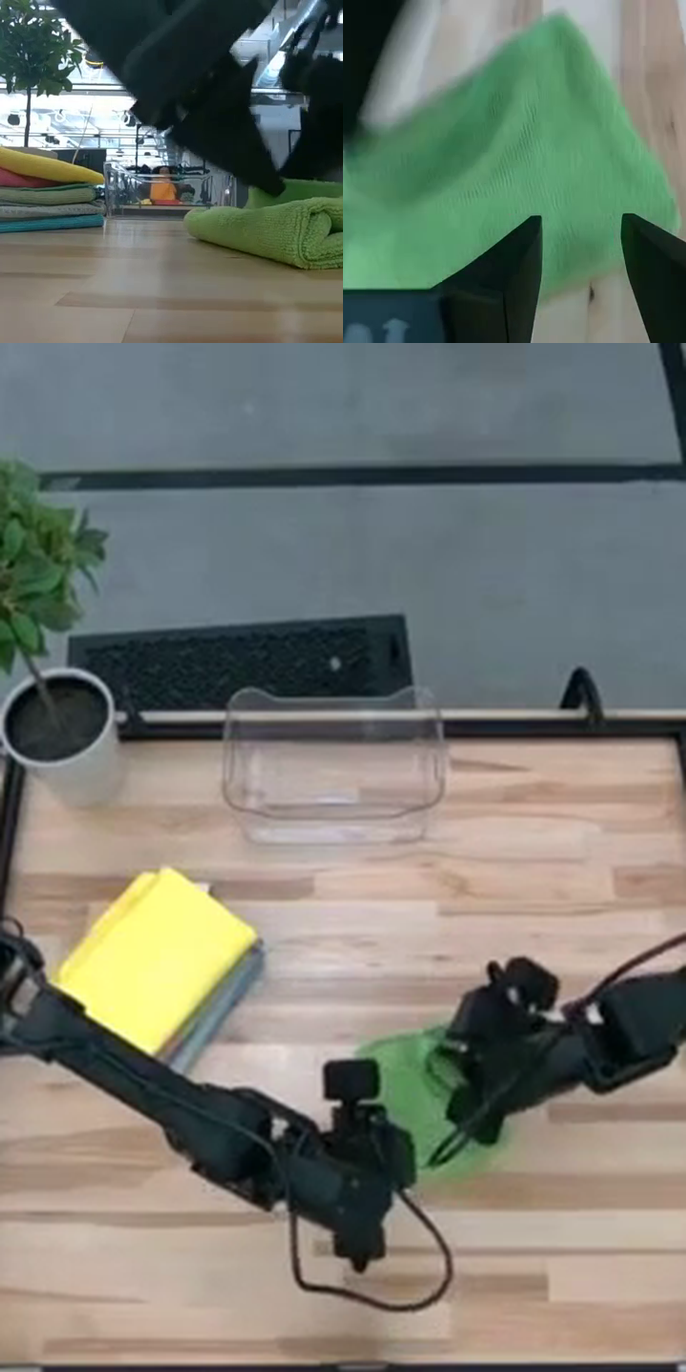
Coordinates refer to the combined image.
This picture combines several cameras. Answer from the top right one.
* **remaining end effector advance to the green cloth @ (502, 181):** 6.2cm.
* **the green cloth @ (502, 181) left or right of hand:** Left.
